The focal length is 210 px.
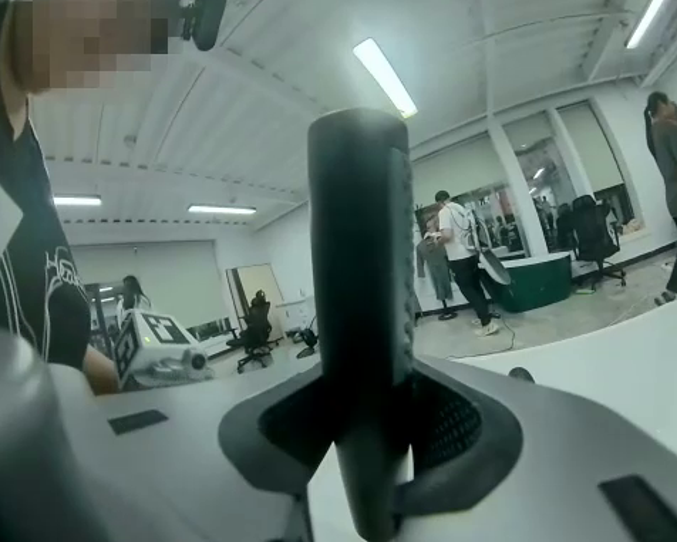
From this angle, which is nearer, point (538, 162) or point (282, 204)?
point (538, 162)

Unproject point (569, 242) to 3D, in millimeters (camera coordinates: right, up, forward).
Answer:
(3090, 313, 1873)

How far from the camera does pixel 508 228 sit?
2.368 metres

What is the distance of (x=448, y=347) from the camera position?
6.227ft

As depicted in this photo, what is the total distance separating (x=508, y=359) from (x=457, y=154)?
3075mm

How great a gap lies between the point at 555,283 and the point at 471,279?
97.5 cm

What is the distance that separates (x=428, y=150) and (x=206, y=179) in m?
3.239

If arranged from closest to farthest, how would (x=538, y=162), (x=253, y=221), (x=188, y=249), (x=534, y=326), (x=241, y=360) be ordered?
(x=534, y=326)
(x=538, y=162)
(x=241, y=360)
(x=188, y=249)
(x=253, y=221)

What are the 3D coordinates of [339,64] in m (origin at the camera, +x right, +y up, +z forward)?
(-0.074, 1.759, 1.387)

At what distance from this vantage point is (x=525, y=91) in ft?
5.166

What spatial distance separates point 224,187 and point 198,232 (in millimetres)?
1868

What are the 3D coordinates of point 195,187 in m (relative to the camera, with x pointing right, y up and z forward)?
(-1.987, 1.080, 2.615)

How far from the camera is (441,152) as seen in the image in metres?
2.673

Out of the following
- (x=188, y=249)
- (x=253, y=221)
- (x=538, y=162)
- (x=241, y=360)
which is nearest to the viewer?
(x=538, y=162)

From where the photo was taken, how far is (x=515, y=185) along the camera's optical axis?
2.065m

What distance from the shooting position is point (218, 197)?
10.993ft

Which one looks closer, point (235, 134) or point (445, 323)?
point (235, 134)

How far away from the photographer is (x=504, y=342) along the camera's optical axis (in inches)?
59.98

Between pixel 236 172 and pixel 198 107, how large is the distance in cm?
131.0

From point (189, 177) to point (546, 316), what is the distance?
14.675ft

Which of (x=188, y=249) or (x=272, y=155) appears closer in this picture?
(x=272, y=155)

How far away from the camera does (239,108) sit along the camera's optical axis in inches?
66.02

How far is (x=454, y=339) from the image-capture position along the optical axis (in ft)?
6.651
